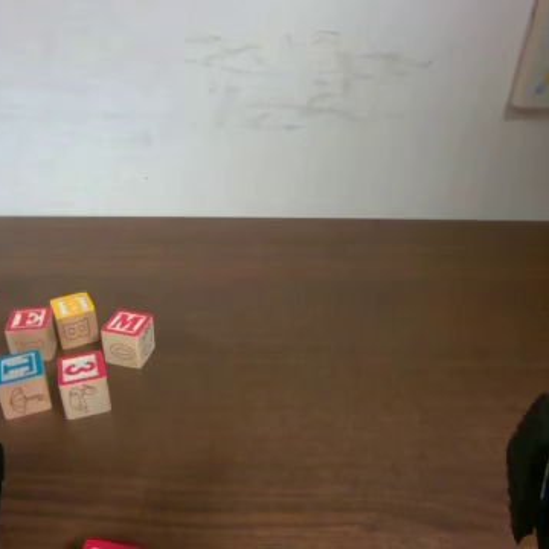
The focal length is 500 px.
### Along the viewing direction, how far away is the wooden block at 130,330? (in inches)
14.4 in.

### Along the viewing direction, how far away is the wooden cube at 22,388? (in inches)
12.7 in.

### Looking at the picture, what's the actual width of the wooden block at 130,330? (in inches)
1.5 in.

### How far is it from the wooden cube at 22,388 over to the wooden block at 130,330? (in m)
0.083 m.

